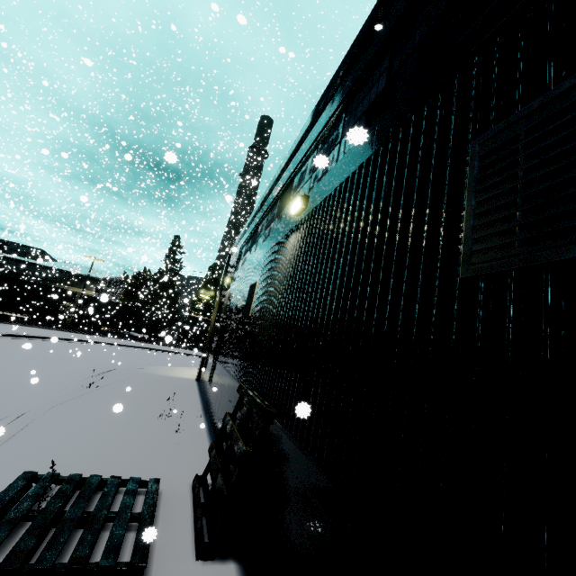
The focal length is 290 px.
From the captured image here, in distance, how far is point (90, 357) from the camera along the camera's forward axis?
60.5ft

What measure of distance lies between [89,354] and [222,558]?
67.7ft

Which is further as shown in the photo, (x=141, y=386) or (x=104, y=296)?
(x=141, y=386)

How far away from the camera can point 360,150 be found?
12.6 ft

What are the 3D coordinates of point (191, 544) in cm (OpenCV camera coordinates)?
(-129, 342, 385)

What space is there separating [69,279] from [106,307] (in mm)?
11441

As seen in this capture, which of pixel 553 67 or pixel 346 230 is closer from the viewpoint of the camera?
pixel 553 67

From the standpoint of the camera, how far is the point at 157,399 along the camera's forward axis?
10805 mm

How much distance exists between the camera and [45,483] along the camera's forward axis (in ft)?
13.6

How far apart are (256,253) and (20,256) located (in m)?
53.9

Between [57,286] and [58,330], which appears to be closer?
[58,330]

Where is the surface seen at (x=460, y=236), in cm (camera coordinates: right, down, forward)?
(116, -35, 194)

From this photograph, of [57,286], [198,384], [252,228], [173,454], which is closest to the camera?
[173,454]

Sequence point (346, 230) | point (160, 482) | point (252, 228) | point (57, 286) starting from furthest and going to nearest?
point (57, 286), point (252, 228), point (160, 482), point (346, 230)

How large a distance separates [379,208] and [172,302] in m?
56.4

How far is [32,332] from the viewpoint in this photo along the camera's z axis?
910 inches

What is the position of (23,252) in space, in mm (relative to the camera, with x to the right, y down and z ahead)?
(-41331, -5562, 45062)

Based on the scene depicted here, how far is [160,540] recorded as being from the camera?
3.79 m

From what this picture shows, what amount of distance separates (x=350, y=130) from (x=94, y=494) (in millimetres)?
6103

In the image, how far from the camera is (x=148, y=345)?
3384 centimetres

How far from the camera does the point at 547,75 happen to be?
166 cm

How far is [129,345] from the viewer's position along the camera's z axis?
2900cm

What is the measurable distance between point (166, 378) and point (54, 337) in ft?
31.7
